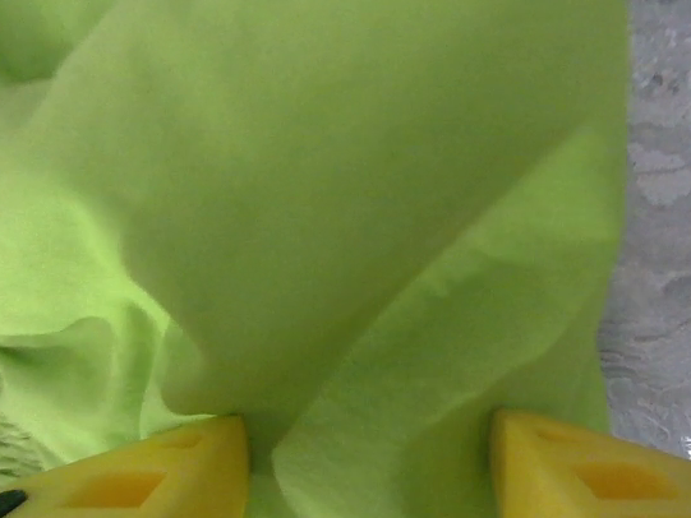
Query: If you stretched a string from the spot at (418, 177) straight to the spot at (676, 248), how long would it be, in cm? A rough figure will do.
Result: The straight-line distance between the spot at (418, 177) and the spot at (676, 248) is 7 cm.
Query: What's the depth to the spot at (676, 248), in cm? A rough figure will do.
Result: The z-distance from the camera to the spot at (676, 248) is 11 cm.
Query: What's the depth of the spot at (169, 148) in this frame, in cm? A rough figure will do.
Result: The camera is separated from the spot at (169, 148) by 10 cm.
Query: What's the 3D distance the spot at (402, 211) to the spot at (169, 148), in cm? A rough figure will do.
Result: Measured point to point, the spot at (402, 211) and the spot at (169, 148) are 5 cm apart.
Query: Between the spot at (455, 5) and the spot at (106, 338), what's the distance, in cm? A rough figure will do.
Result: Measured in 3D, the distance from the spot at (455, 5) to the spot at (106, 338) is 10 cm.
